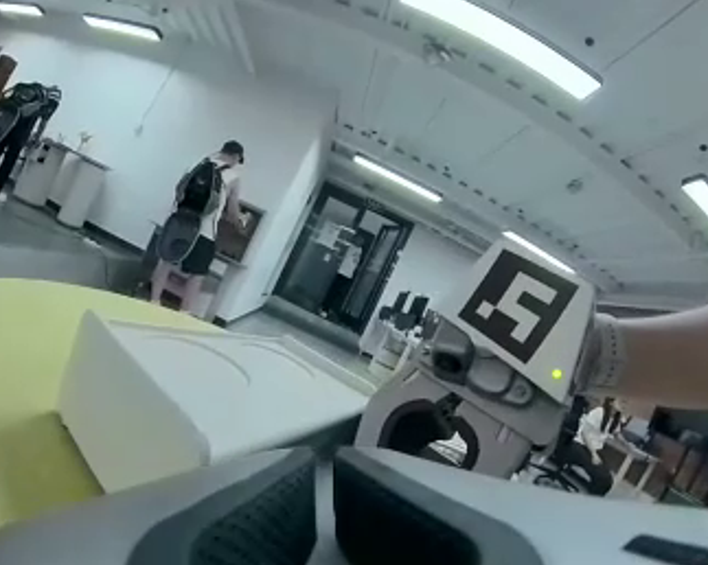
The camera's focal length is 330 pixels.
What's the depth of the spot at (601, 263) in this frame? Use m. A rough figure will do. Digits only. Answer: 4.5
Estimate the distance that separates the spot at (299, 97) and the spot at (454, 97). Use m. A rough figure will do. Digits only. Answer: 1.7
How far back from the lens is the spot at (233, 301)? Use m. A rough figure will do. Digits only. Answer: 3.3
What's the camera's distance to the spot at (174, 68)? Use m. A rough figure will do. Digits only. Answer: 3.2
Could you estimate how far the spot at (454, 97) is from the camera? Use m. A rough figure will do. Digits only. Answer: 2.8
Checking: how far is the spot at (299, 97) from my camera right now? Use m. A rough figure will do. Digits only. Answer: 3.4
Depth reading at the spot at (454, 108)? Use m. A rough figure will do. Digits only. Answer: 3.0
